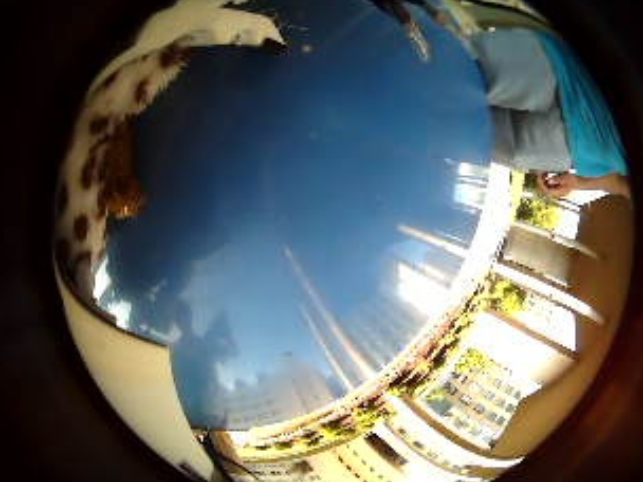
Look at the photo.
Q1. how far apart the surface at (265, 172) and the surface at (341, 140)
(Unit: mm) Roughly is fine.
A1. 33

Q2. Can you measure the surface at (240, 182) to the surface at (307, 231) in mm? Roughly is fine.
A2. 32

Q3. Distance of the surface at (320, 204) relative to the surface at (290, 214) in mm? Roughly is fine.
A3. 12

